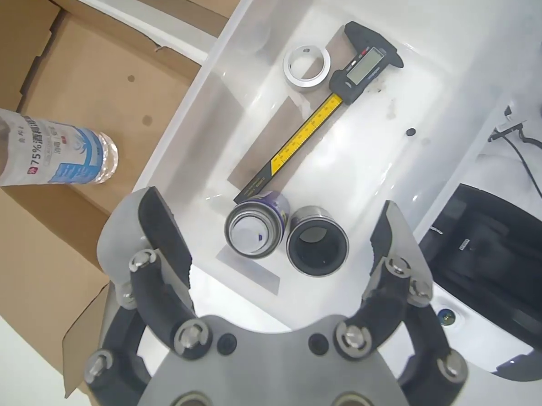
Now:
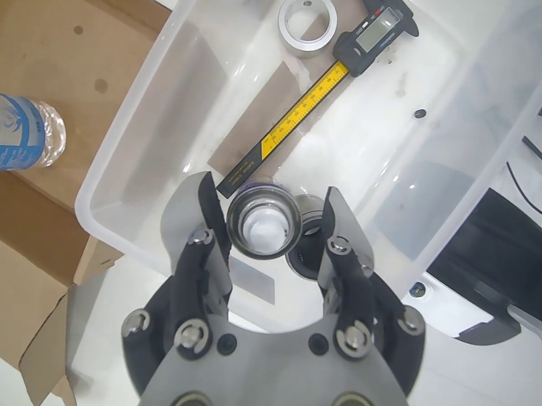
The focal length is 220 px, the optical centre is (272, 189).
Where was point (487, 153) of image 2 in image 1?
[458, 159]
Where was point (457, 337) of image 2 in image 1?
[494, 372]
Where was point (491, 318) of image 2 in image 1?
[531, 349]
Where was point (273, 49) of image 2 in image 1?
[280, 87]
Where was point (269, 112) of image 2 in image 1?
[278, 137]
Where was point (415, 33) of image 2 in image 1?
[401, 65]
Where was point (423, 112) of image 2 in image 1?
[413, 130]
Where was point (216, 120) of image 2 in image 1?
[234, 144]
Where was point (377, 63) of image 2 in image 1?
[368, 92]
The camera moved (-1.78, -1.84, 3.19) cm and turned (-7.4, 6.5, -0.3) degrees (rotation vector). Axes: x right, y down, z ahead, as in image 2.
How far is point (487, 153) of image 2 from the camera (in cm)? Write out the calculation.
In image 1: (458, 159)
Lens distortion: too large to triangulate
Estimated depth ≈ 12.6 cm
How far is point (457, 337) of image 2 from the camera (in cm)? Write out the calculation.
In image 1: (494, 372)
Lens distortion: too large to triangulate
Estimated depth ≈ 67.7 cm
